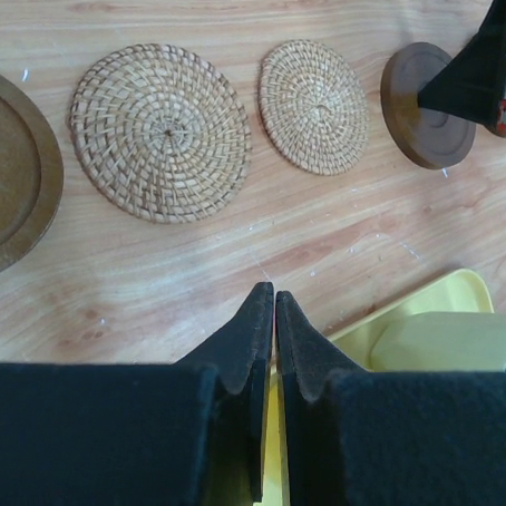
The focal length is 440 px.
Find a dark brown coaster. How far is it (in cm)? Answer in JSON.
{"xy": [435, 138], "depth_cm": 36.9}
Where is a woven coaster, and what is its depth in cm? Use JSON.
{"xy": [159, 122], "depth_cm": 25.2}
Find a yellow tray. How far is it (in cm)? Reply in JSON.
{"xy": [459, 291], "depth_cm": 37.5}
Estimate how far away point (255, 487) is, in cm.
8.0
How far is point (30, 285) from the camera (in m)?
0.216
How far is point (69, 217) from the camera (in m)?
0.228
